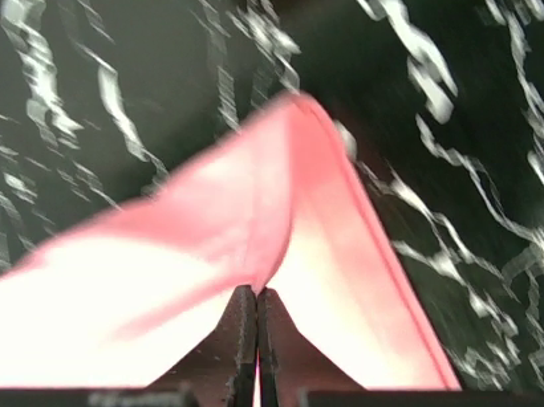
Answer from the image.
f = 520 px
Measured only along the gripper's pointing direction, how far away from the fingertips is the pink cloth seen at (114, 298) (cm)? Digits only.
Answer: 8.8
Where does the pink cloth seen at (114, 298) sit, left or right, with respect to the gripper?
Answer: left
